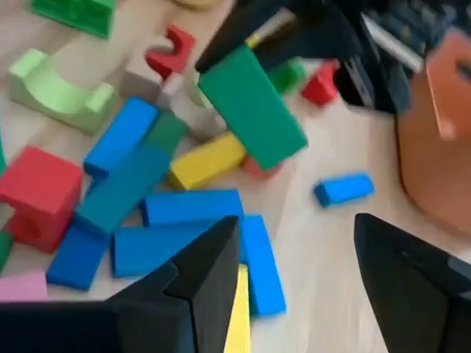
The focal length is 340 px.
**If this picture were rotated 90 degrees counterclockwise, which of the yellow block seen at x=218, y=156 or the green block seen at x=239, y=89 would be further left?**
The green block

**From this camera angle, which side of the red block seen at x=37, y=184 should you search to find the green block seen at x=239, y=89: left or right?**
Right

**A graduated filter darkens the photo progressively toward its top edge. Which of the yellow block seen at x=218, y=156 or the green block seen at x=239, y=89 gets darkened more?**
The green block

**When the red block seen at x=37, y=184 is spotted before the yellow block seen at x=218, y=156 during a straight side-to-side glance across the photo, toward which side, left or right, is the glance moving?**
Right

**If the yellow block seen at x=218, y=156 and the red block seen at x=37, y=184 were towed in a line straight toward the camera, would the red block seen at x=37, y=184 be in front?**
Yes

